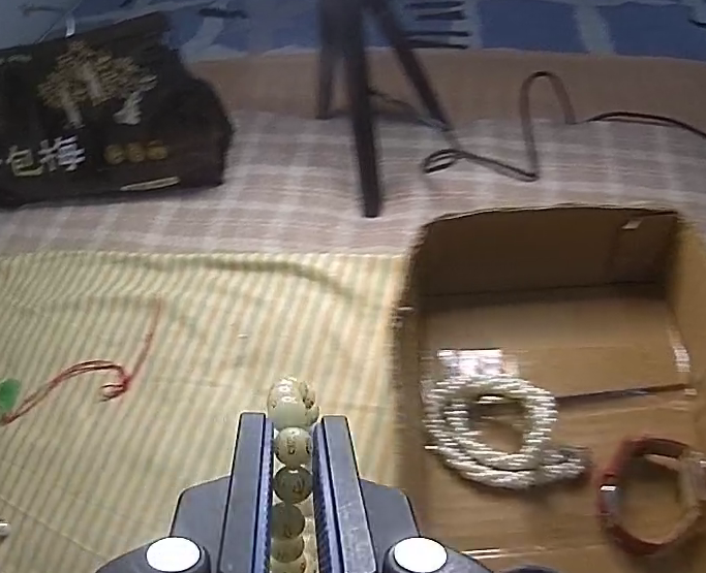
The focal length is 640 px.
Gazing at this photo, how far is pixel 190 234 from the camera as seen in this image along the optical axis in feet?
1.502

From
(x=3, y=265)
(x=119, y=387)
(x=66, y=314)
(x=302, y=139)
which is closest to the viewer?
(x=119, y=387)

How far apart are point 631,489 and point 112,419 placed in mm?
299

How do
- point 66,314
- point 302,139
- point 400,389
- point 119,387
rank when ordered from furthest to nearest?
point 302,139
point 66,314
point 119,387
point 400,389

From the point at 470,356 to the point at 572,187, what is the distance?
168 mm

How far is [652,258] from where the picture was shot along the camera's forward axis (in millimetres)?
357

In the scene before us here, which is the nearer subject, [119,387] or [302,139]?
[119,387]

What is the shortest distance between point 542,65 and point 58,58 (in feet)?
1.358

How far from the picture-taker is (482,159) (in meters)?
0.469

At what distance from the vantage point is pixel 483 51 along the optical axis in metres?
0.568

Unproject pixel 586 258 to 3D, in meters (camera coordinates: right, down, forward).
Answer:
(0.140, -0.016, 0.363)

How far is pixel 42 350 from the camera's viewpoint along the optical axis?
0.402 meters

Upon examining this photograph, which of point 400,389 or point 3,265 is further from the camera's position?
point 3,265

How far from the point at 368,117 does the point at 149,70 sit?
16.0 centimetres

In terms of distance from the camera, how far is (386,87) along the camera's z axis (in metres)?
0.547

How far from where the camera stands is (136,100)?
0.435m

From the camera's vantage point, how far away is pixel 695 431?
0.309m

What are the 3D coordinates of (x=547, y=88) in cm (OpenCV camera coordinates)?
(17.3, -17.1, 52.2)

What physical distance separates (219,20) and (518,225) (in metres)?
0.518

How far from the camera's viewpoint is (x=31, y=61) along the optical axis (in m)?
0.408

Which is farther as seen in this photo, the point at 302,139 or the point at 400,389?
the point at 302,139

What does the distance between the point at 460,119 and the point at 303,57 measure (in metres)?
0.188

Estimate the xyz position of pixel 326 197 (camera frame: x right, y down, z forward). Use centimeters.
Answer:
(-1.9, -6.5, 46.7)
